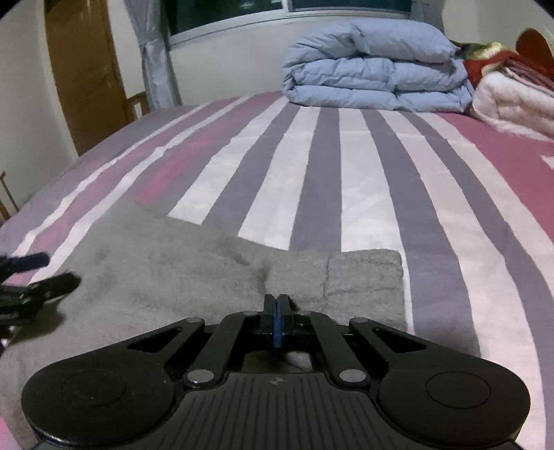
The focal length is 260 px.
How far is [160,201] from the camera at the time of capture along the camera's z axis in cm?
31.6

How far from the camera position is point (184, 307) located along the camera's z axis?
0.498 feet

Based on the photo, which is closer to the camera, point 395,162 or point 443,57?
point 395,162

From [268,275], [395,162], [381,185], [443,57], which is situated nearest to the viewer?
[268,275]

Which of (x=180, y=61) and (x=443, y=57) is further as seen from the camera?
(x=180, y=61)

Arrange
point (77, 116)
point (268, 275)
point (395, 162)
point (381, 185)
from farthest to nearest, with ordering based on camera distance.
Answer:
point (77, 116)
point (395, 162)
point (381, 185)
point (268, 275)

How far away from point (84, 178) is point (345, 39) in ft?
2.504

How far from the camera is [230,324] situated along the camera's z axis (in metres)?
0.090

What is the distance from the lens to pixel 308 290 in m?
0.152

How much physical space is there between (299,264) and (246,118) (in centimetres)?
52.9

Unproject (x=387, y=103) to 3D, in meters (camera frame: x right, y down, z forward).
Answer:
(0.279, -0.349, 0.544)

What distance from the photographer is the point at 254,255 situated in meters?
0.204

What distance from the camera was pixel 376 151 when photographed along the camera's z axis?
337 mm

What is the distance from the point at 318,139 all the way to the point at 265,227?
0.768 ft

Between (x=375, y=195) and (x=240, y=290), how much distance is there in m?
0.175

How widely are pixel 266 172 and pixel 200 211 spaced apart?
0.341 ft

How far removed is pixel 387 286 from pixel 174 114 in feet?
3.555

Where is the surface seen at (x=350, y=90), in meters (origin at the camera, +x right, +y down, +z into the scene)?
(0.188, -0.389, 0.567)

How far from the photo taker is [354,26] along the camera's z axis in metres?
0.459

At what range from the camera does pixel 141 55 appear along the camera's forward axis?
1.169m

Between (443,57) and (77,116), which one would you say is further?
(77,116)

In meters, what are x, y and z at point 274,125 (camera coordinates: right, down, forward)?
(-0.009, -0.238, 0.496)

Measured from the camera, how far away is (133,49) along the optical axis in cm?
118.3
